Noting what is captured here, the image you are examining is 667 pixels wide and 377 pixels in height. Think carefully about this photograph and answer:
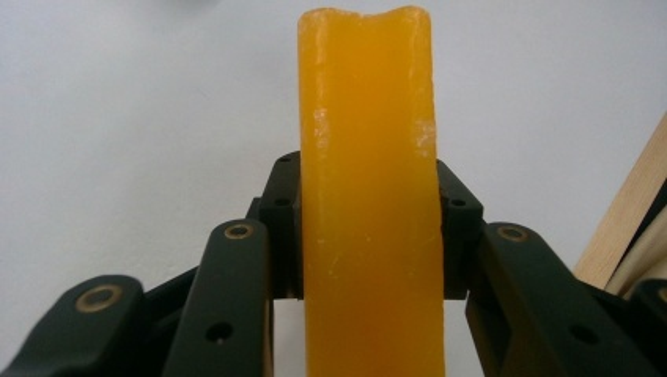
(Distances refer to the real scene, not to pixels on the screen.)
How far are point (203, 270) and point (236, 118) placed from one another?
13.4 centimetres

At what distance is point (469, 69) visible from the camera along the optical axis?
7.91 inches

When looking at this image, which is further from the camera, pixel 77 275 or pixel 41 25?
pixel 41 25

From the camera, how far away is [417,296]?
8.1cm

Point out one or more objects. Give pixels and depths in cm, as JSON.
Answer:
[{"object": "orange soap bar", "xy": [367, 195], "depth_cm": 8.2}]

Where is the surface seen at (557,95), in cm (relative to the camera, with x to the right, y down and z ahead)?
(13.4, -5.6, 20.3)

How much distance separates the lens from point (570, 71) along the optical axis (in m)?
0.207

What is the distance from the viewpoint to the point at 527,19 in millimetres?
211

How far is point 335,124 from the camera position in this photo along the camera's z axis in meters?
0.083

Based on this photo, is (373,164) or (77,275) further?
(77,275)

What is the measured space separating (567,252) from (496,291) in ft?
0.494

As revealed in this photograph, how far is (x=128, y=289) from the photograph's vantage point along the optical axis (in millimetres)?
61

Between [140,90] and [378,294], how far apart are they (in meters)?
0.173

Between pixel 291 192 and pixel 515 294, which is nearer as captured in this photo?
pixel 515 294

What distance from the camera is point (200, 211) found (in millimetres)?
173

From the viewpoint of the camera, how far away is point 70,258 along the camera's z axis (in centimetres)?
16.4

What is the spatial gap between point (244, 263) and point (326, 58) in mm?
52

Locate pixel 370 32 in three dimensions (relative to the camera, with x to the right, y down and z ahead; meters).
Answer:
(0.009, -0.039, 0.084)
